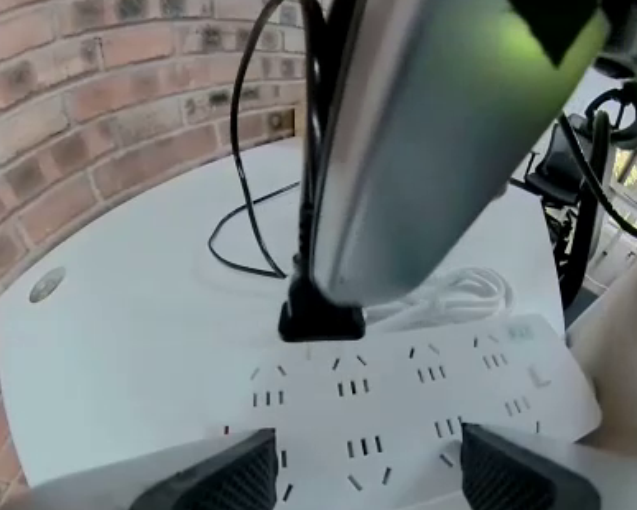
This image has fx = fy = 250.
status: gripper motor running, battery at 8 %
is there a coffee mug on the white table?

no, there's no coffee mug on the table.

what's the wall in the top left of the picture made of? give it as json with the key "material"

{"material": "brick"}

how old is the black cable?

i can't tell how old the cable is from a photo.

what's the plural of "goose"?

geese

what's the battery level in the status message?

the battery is at 8 %.

What's the range from the camera to the white power strip at (417,394), in centimeters? Round it.

About 11cm

